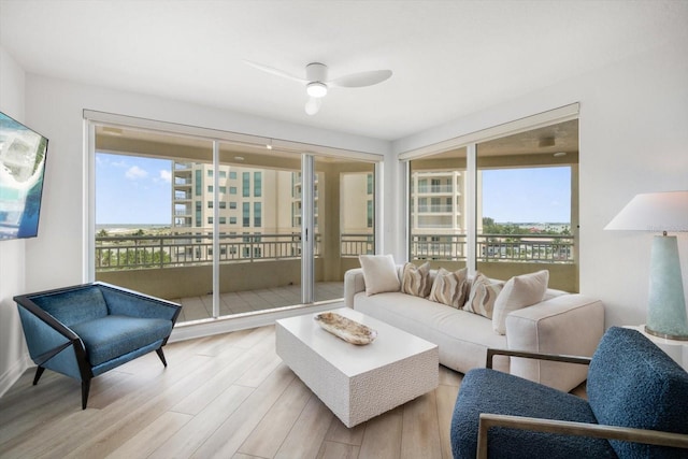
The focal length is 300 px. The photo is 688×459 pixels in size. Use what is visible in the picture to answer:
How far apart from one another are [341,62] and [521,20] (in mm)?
1191

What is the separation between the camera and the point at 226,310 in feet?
12.8

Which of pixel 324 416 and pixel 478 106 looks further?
pixel 478 106

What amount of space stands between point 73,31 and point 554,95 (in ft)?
12.0

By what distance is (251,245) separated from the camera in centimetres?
498

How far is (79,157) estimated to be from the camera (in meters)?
2.67

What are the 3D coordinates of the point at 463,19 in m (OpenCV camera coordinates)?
(0.72, -1.26, 1.82)

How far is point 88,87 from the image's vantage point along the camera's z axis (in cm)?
270

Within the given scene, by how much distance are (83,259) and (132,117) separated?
137cm

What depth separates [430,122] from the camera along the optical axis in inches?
147

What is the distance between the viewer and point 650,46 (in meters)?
2.10

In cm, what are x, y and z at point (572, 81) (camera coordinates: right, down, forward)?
(191, -124, 254)

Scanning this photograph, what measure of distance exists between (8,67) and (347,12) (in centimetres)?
249

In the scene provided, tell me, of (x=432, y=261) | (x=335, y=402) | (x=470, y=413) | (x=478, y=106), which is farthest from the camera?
(x=432, y=261)

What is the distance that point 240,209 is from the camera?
4520 millimetres

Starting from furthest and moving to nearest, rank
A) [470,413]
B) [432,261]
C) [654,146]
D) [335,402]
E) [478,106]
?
1. [432,261]
2. [478,106]
3. [654,146]
4. [335,402]
5. [470,413]

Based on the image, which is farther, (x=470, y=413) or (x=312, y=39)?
(x=312, y=39)

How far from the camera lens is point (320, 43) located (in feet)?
6.72

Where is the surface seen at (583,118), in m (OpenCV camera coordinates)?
(1.97, -0.91, 2.49)

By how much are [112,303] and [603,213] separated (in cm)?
408

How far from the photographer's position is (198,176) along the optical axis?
3842 mm

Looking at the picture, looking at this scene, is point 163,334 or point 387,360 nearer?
point 387,360

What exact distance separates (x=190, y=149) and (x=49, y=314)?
7.60 feet
